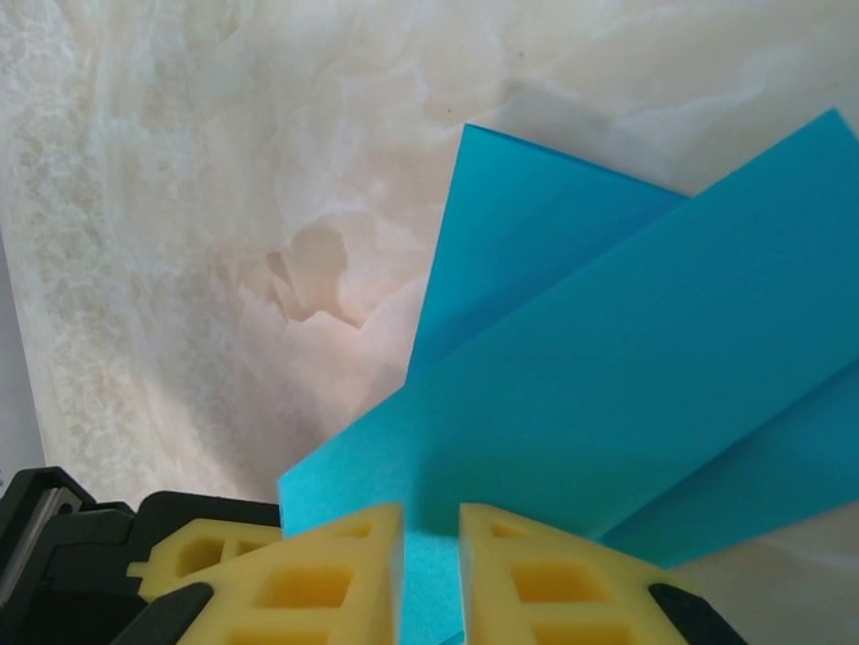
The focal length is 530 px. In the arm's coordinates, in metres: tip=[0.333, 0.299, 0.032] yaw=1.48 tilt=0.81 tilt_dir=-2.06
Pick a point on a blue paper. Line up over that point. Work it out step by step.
Blue paper: at (705, 323)
Going straight down, the gripper lands at: (433, 527)
Error right in the image ≈ 0.039 m
Error up in the image ≈ 0.040 m
Image right, in the arm's axes = (cos(yaw), sin(yaw)) = (cos(1.48), sin(1.48)) = (0.091, 0.996)
Image up, in the arm's axes = (-sin(yaw), cos(yaw)) = (-0.996, 0.091)
Move = error right · image right + error up · image up = 0.039 · (0.091, 0.996) + 0.040 · (-0.996, 0.091) = (-0.036, 0.042) m
New position = tip + move = (0.333, 0.299) + (-0.036, 0.042) = (0.297, 0.341) m
Length of the move = √((-0.036)² + 0.042²) = 0.055 m
Lined up before the move (within 0.02 m)? 0.055 ≥ 0.02, so no
